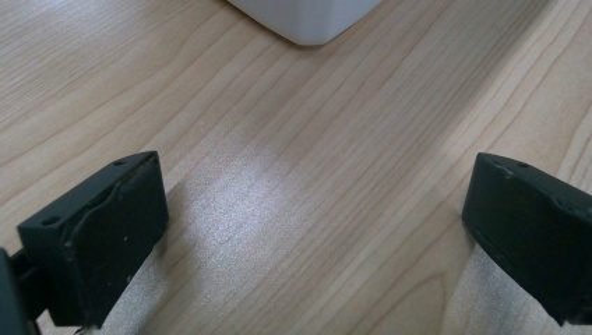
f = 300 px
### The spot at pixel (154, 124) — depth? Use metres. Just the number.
0.111

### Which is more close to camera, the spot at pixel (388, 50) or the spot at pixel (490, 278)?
spot at pixel (490, 278)

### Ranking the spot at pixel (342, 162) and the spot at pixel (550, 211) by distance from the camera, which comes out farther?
spot at pixel (342, 162)

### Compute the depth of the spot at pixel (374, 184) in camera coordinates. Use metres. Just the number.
0.105

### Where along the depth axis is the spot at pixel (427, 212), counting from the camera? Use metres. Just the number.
0.101

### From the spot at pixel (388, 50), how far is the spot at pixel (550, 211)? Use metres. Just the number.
0.089

